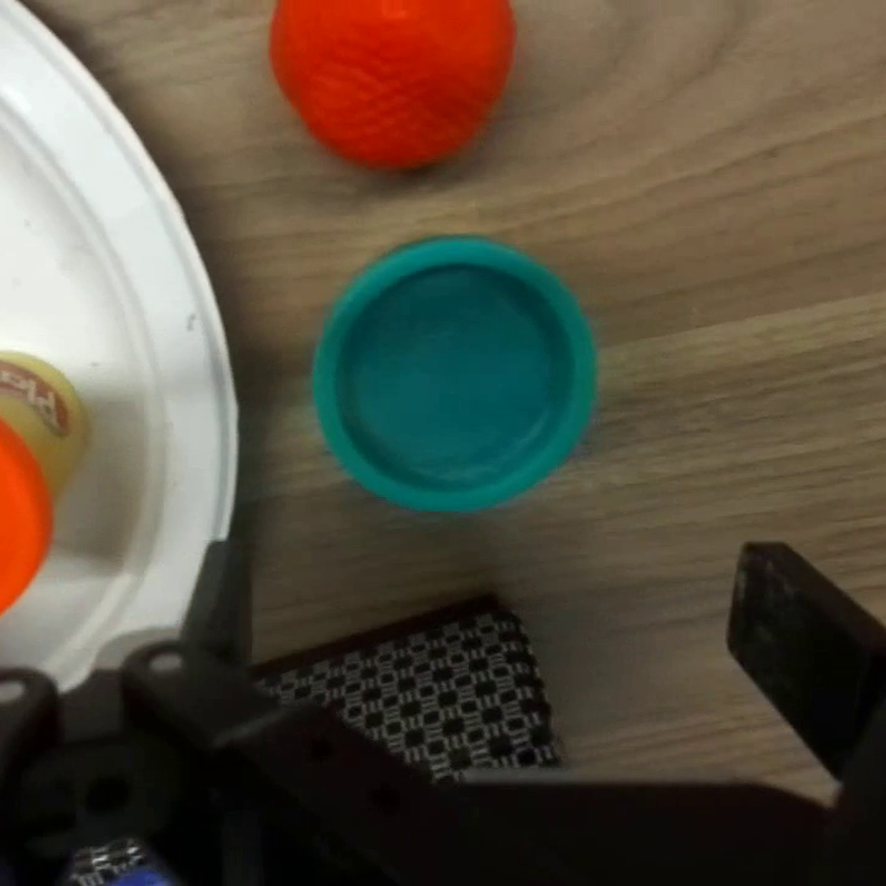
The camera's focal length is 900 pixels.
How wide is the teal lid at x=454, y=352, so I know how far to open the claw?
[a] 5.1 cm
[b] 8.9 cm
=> [a]
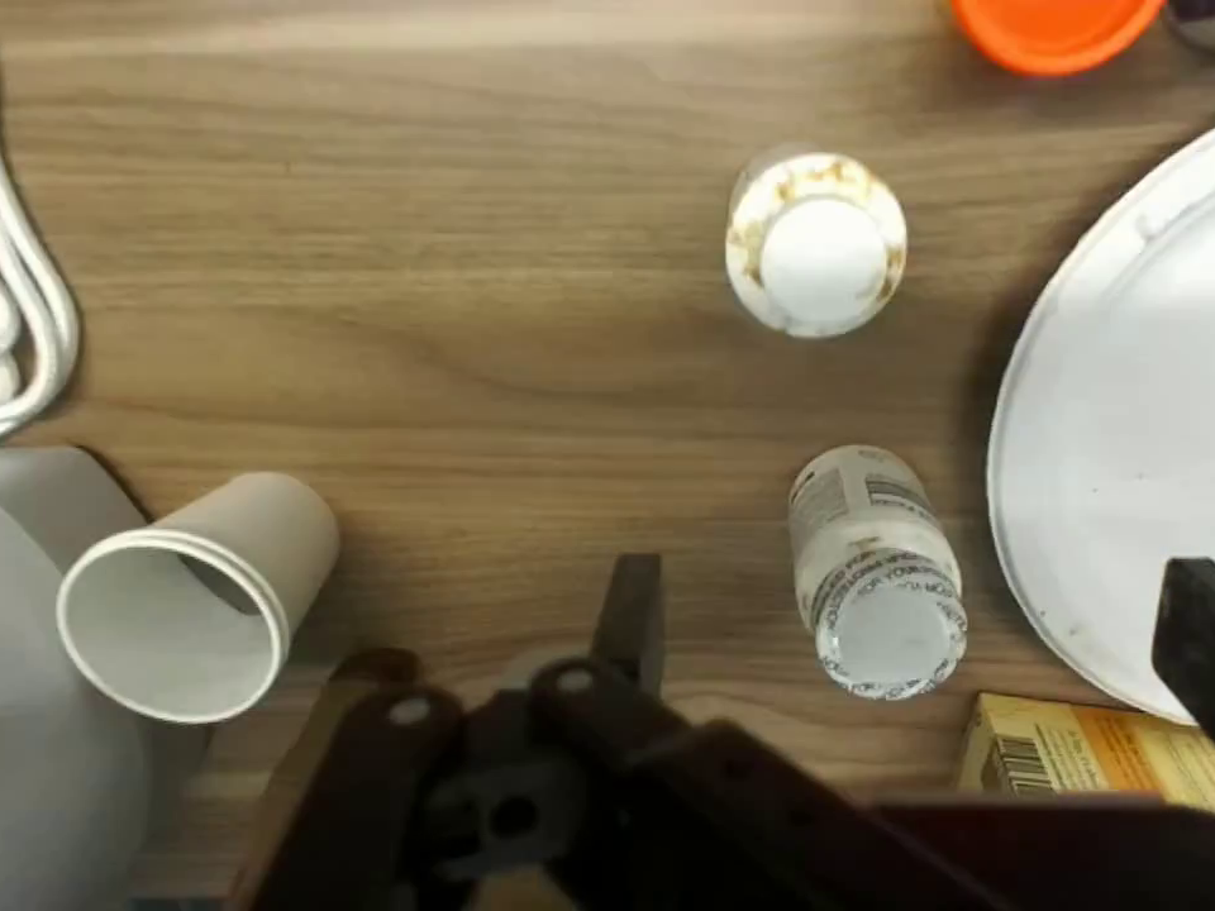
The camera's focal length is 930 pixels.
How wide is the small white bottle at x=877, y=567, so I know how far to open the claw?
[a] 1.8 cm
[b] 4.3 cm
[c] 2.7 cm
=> [b]
